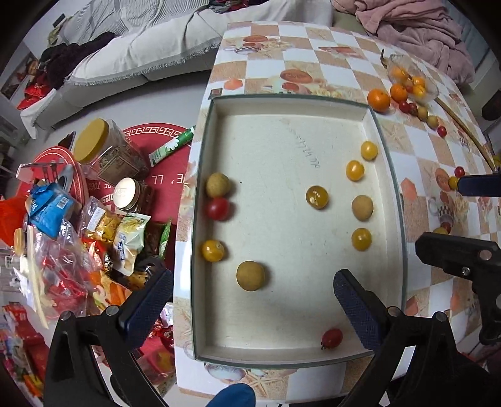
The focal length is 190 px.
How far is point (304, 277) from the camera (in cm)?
18.2
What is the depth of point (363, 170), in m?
0.189
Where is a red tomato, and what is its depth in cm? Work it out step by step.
Position in the image: (218, 208)
Edge pixels: (212, 218), (224, 198)
Size in pixels = √((224 - 212)² + (218 - 198)²) = 23 px
Actual size ≈ 2.3 cm
Distance = focal length × actual size / size in pixels = 190 × 2.3 / 23 = 19.0 cm
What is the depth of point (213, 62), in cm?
74.9
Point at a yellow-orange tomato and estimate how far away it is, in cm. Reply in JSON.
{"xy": [355, 170], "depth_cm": 18.8}
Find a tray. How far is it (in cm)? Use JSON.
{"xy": [277, 146], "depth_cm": 21.8}
